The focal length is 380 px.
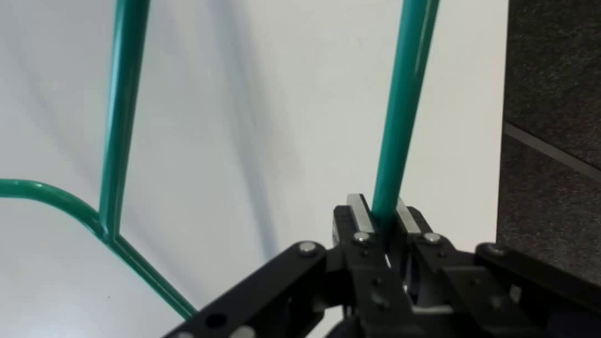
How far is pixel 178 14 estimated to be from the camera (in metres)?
0.190

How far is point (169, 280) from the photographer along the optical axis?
0.287 metres

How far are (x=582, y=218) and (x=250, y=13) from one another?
1.276 metres

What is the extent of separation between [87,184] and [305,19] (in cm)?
17.4

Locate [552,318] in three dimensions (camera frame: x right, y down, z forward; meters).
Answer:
(0.068, 0.040, 0.102)

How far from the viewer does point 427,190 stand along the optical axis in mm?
228

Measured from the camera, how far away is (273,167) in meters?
0.230

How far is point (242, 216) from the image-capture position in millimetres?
251

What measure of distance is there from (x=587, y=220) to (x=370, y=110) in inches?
48.30

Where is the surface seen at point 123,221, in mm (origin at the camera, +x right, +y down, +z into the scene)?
(-121, 36, 260)

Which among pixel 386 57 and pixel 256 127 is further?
pixel 256 127

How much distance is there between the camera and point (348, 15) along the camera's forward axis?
0.184 metres

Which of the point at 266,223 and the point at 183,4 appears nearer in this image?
the point at 183,4

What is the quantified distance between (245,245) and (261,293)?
167mm

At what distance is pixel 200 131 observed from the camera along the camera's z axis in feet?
0.726

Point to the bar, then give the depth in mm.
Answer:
(408, 86), 126 mm

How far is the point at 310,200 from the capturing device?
0.240 m

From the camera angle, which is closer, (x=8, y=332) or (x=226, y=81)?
(x=226, y=81)
